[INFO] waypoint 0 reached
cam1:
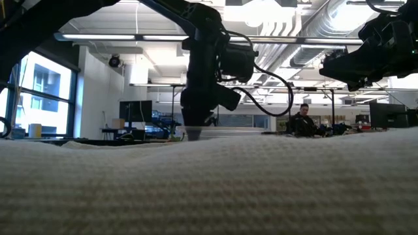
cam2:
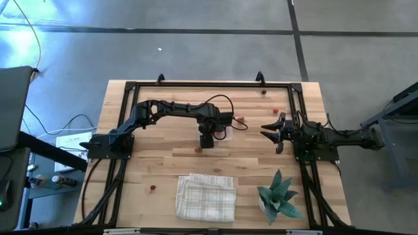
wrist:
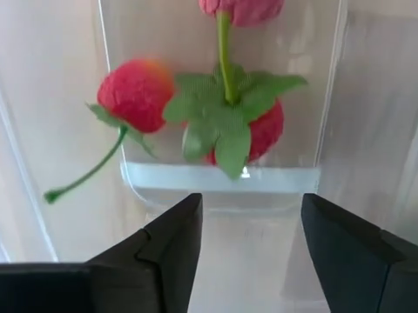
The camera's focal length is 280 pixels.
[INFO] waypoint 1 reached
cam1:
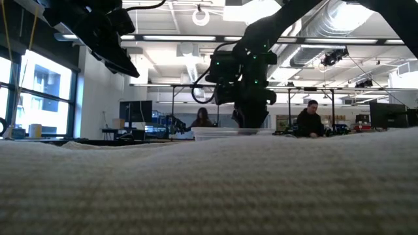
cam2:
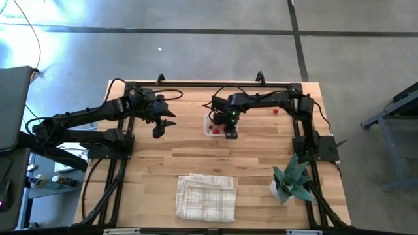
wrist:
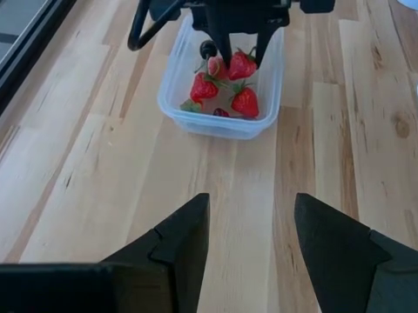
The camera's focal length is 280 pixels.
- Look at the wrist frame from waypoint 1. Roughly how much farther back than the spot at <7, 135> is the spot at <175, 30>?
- 80 mm.
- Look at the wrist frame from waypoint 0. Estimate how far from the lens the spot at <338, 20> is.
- 89 mm.
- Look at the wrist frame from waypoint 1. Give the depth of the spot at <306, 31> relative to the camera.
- 401 mm.
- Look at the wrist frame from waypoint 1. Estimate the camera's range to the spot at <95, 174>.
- 297 mm.
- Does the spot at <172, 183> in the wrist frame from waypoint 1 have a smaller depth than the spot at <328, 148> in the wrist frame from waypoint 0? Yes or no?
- No.
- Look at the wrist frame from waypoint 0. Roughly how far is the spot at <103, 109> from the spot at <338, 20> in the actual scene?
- 82 mm.
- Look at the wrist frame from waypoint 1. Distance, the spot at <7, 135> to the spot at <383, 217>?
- 405 mm.
